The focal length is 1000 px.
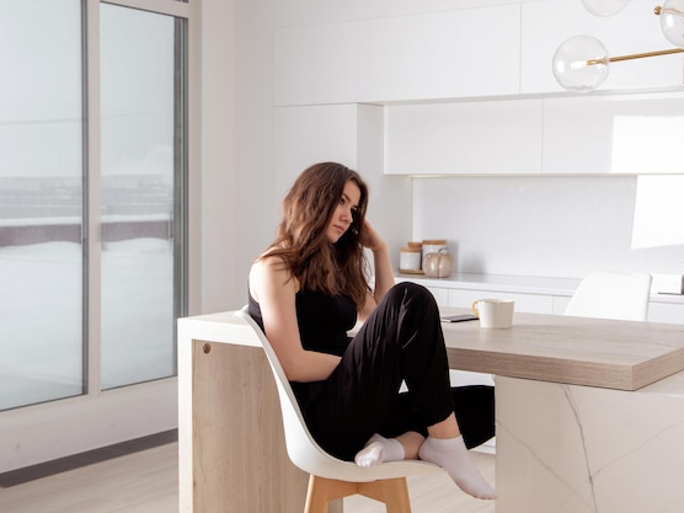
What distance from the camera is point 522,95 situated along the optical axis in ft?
15.5

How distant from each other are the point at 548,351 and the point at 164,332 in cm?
304

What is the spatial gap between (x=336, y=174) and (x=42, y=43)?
2293 millimetres

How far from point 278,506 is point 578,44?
6.01ft

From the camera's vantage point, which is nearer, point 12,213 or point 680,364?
point 680,364

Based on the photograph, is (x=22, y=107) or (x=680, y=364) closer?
(x=680, y=364)

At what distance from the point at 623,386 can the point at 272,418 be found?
1.37 meters

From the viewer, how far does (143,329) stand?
515 centimetres

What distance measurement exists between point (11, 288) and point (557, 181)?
2705mm

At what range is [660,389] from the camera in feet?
7.95

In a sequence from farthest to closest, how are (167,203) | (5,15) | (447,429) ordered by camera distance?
1. (167,203)
2. (5,15)
3. (447,429)

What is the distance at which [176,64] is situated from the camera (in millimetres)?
5300

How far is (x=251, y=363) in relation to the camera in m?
3.31

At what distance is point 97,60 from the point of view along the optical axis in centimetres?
480

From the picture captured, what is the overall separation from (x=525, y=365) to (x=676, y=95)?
2.34 metres

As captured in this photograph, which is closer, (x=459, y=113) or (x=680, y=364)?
(x=680, y=364)

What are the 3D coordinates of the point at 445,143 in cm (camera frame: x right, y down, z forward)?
(53, -57, 507)

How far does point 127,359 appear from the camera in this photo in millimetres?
5061

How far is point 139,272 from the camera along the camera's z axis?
16.8 feet

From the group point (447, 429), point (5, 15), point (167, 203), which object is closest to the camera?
point (447, 429)

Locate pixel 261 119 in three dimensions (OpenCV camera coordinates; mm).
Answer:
(-444, -753, 5527)

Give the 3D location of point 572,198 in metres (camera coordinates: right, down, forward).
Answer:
(1.17, -0.29, 5.07)

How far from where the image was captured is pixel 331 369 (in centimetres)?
266
